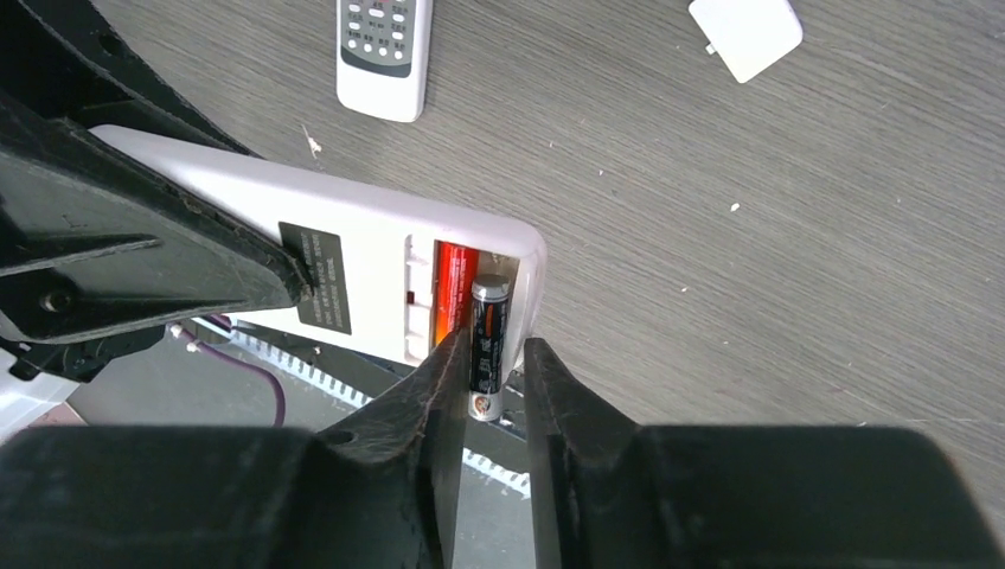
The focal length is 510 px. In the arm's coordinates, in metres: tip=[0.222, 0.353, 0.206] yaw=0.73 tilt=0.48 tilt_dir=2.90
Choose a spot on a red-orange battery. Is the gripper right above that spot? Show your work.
Red-orange battery: pixel (459, 257)
Going straight down, the gripper lands at: (494, 344)
Error right in the image ≈ -0.007 m
Error up in the image ≈ 0.030 m
Image right, in the arm's axes = (cos(yaw), sin(yaw)) = (cos(0.73), sin(0.73)) = (0.745, 0.667)
Image up, in the arm's axes = (-sin(yaw), cos(yaw)) = (-0.667, 0.745)
Move = error right × image right + error up × image up = -0.007 × (0.745, 0.667) + 0.030 × (-0.667, 0.745) = (-0.025, 0.018) m
Target = tip + move = (0.222, 0.353) + (-0.025, 0.018) = (0.197, 0.371) m
Length of the move = √((-0.025)² + 0.018²) = 0.031 m
Lined up (within 0.02 m)? 0.031 ≥ 0.02, so no
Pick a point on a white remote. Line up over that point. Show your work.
White remote: pixel (382, 38)
Going straight down, the gripper lands at: (494, 344)
Error right in the image ≈ -0.120 m
Error up in the image ≈ 0.073 m
Image right, in the arm's axes = (cos(yaw), sin(yaw)) = (cos(0.73), sin(0.73)) = (0.745, 0.667)
Image up, in the arm's axes = (-sin(yaw), cos(yaw)) = (-0.667, 0.745)
Move = error right × image right + error up × image up = -0.120 × (0.745, 0.667) + 0.073 × (-0.667, 0.745) = (-0.138, -0.026) m
Target = tip + move = (0.222, 0.353) + (-0.138, -0.026) = (0.084, 0.327) m
Length of the move = √((-0.138)² + (-0.026)²) = 0.140 m
Lined up before moving (within 0.02 m)? 0.140 ≥ 0.02, so no
